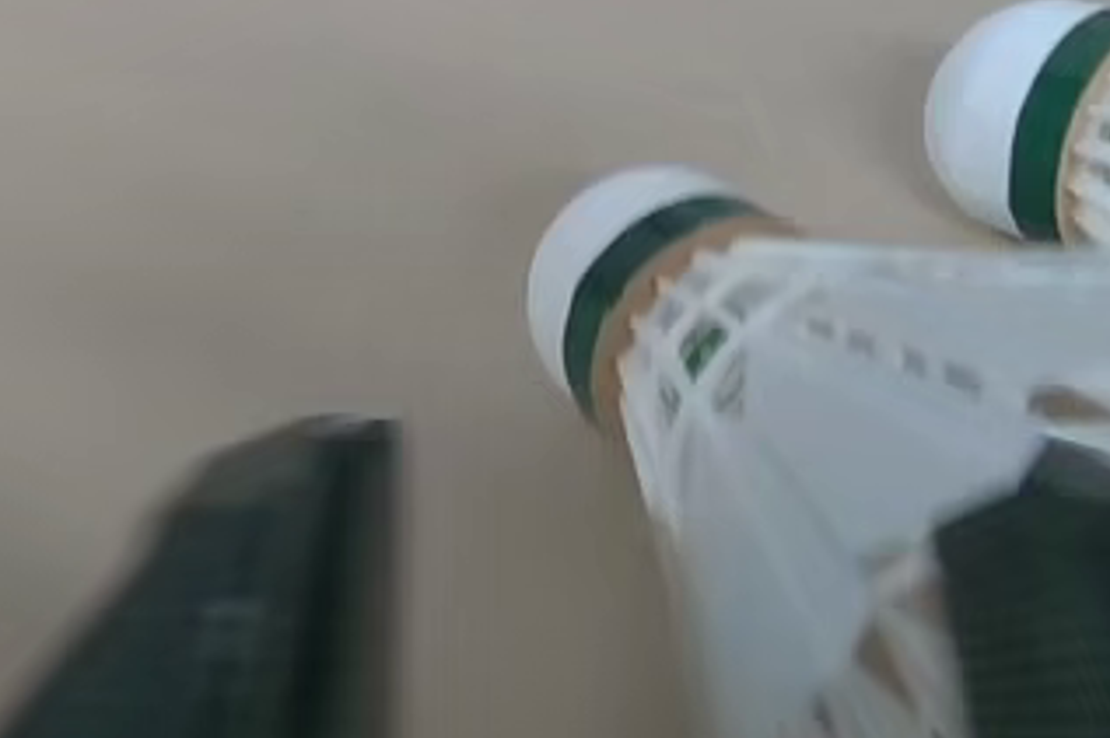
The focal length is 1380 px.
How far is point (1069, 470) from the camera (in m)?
0.086
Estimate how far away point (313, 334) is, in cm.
15.5
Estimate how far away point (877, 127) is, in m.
0.178
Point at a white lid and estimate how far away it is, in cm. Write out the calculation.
Pixel: (628, 197)
Endpoints: (533, 336), (673, 166)
Span in the image = sqrt((673 - 533)**2 + (336 - 166)**2) = 220 px
True span ~ 2.3 cm
Depth = focal length * true span / span in the image = 1380 * 2.3 / 220 = 14.4 cm
